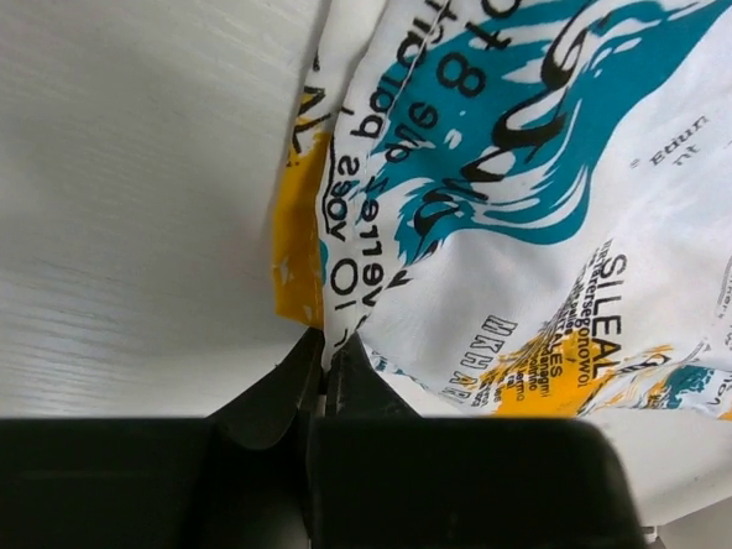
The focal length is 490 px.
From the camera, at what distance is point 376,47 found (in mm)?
92

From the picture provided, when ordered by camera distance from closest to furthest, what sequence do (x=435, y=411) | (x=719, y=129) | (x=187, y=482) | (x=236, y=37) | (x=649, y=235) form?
1. (x=187, y=482)
2. (x=236, y=37)
3. (x=719, y=129)
4. (x=649, y=235)
5. (x=435, y=411)

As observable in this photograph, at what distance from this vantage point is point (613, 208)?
13.7cm

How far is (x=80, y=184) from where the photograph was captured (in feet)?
0.31

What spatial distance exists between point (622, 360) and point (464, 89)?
0.13m

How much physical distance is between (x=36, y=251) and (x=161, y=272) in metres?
0.03

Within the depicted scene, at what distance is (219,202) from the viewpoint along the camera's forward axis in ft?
0.35

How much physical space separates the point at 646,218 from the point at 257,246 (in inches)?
4.50

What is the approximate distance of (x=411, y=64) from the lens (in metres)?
0.10

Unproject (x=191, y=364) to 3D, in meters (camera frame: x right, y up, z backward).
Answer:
(-0.053, -0.027, -0.146)

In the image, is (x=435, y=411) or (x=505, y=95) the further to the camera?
(x=435, y=411)

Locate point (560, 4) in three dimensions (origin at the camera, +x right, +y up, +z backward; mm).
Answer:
(36, 50, -92)

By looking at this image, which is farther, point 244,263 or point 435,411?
point 435,411

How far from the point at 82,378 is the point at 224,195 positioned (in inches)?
3.06

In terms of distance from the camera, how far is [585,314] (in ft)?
0.53

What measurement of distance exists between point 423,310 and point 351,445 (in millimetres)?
109

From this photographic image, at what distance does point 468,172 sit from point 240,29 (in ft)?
0.19

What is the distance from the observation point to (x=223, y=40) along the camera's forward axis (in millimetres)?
82

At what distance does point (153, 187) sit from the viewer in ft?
0.33

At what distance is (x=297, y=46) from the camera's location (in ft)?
0.28

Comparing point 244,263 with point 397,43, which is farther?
point 244,263

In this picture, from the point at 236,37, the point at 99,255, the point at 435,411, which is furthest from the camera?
the point at 435,411

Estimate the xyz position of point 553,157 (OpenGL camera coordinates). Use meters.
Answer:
(0.043, 0.027, -0.114)
